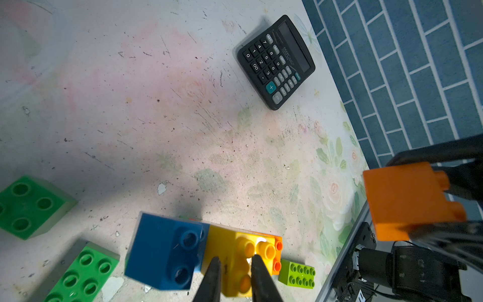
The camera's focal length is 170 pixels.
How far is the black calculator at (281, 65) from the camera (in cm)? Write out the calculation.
Real size: about 11.9 cm
Edge pixels: (259, 35), (297, 87)
Apparent size = sqrt((297 - 259)^2 + (87 - 35)^2) = 64 px
Distance from the camera = focal length * real size / apparent size = 170 * 11.9 / 64 = 31.6 cm
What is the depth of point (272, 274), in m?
0.131
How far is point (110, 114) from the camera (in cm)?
18.8
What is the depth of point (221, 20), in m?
0.297
